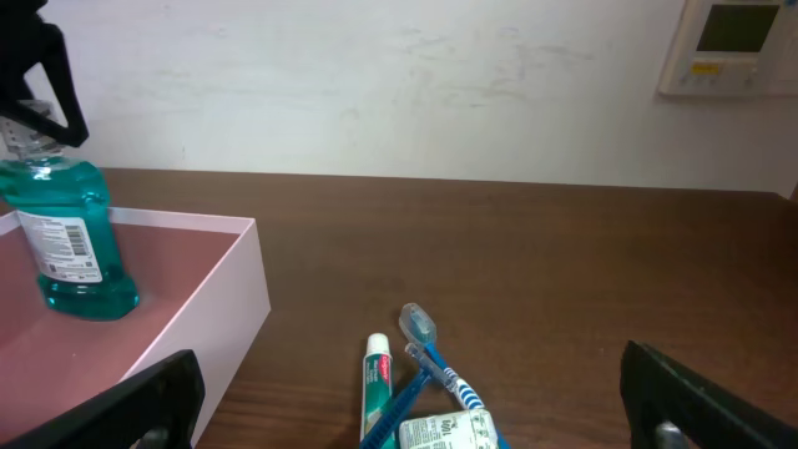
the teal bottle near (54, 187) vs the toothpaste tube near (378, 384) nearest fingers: The toothpaste tube
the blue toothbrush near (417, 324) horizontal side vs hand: Right
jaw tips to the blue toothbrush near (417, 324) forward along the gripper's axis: 18.7 cm
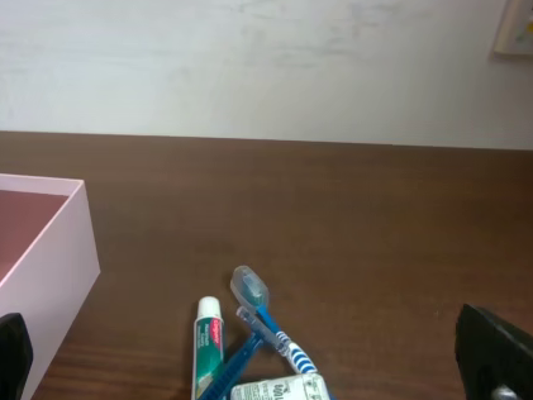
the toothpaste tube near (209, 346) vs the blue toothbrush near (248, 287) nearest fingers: The toothpaste tube
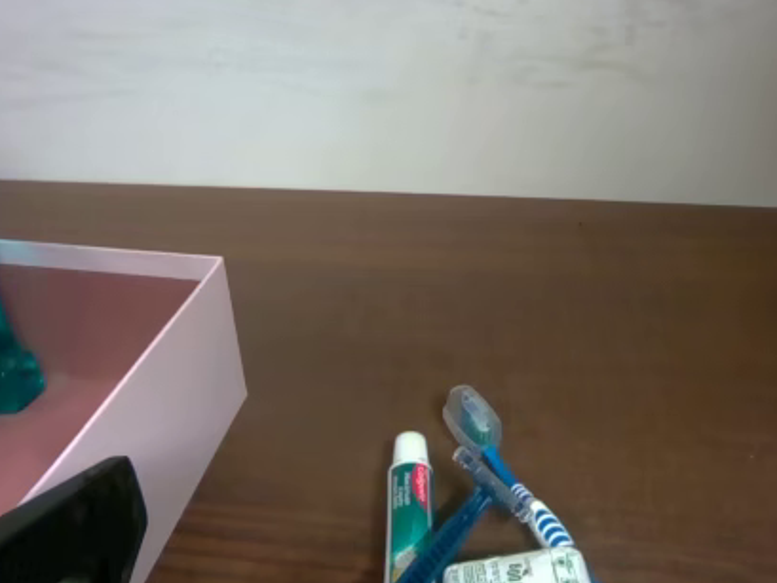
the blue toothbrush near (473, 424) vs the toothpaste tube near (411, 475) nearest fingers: The toothpaste tube
